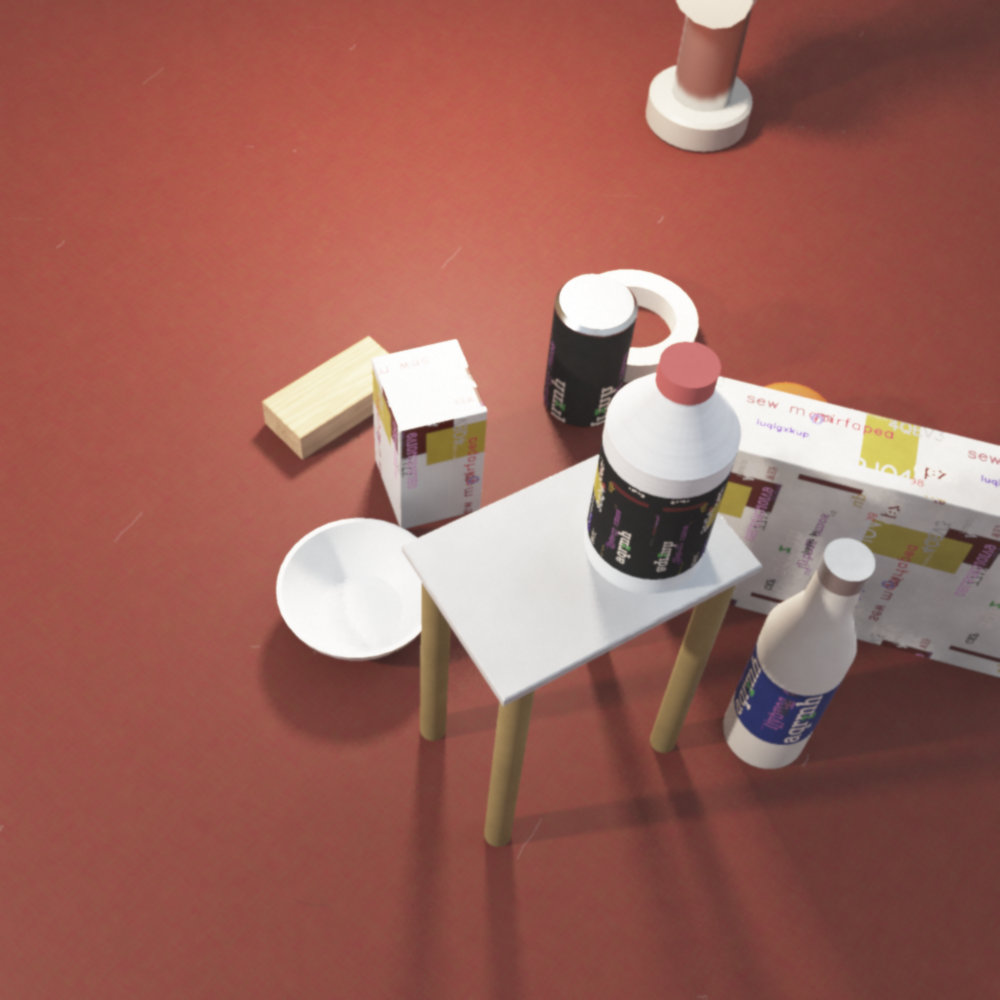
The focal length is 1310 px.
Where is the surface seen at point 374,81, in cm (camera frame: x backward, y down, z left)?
(-136.5, -43.6, 13.1)

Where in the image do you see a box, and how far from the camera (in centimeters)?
[429, 433], 95.2 centimeters

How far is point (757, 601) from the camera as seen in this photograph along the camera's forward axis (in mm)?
1003

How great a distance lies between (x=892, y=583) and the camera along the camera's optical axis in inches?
36.94

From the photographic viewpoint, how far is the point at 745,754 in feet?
3.068

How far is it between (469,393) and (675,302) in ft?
0.955

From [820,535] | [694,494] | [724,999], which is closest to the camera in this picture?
[694,494]

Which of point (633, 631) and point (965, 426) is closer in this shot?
point (633, 631)

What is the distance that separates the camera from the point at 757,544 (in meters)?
0.947

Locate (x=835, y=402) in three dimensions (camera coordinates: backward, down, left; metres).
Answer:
(-1.144, -0.085, -0.293)

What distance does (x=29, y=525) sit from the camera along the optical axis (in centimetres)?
102.6

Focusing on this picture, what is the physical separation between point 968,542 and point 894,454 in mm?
78

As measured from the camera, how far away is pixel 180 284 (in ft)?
3.883

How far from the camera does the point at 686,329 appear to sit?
45.34 inches

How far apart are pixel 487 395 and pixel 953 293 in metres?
0.460

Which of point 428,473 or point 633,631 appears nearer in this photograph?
point 633,631

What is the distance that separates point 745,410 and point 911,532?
0.457 feet

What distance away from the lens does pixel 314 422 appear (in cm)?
106.3
